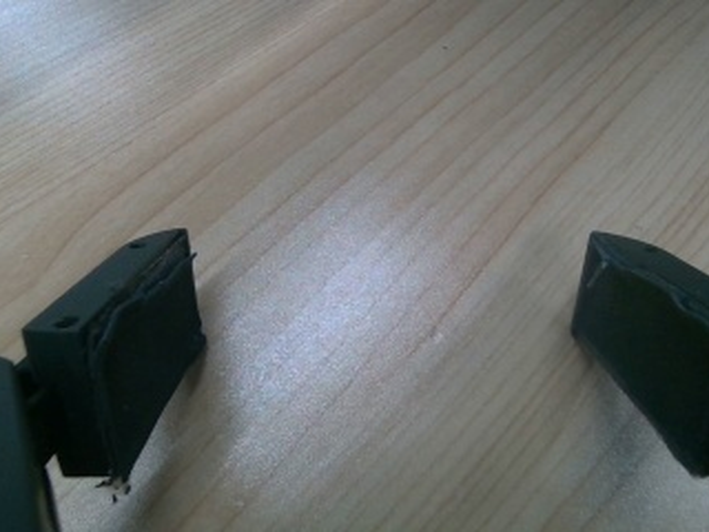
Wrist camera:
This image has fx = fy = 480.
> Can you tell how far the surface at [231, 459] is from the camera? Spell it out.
Nine centimetres
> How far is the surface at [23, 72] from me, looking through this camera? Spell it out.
Thirteen centimetres
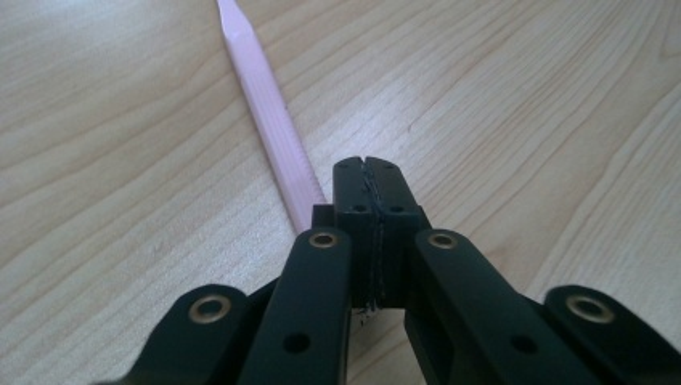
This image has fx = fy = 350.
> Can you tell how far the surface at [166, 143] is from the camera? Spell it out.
Twelve centimetres
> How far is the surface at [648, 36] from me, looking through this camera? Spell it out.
Seventeen centimetres
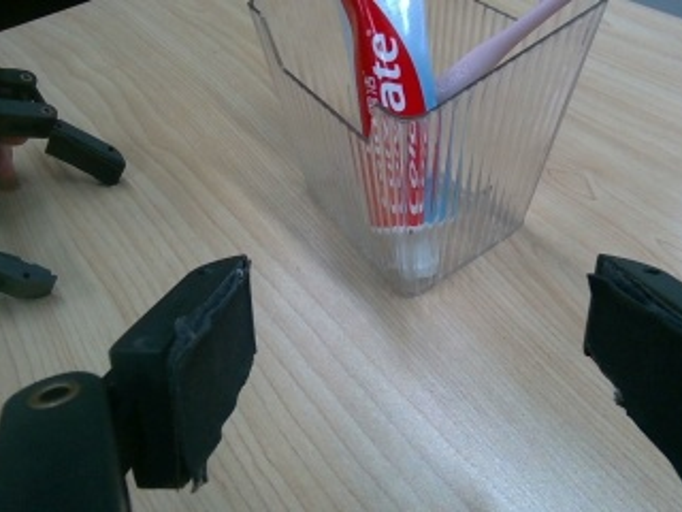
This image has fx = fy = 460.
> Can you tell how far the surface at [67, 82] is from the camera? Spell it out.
Thirty-eight centimetres
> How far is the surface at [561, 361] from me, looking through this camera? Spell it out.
Nineteen centimetres
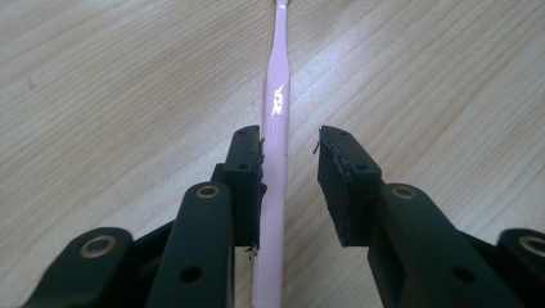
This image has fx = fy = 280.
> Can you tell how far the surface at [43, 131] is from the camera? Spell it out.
Thirteen centimetres
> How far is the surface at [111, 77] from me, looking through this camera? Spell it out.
Fourteen centimetres
